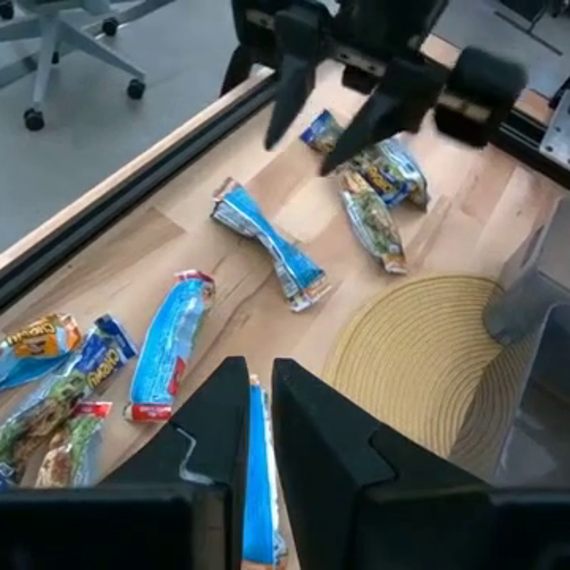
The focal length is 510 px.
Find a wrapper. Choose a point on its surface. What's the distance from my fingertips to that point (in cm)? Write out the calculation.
Where the fingertips would meet: pixel (261, 379), depth ≈ 11.0 cm
Wrapper: pixel (235, 212), depth ≈ 45.0 cm
Ahead = object depth - fingertip depth = 45.0 - 11.0 = 34.0 cm
Right of the fingertips ≈ 0.9 cm
Down from the fingertips ≈ -8.6 cm
Total distance = √(ahead² + right² + down²) = √(34.0² + 0.9² + (-8.6)²) = 35.1 cm
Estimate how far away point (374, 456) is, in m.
0.064
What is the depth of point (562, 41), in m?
2.942
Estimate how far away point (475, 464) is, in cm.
33.0
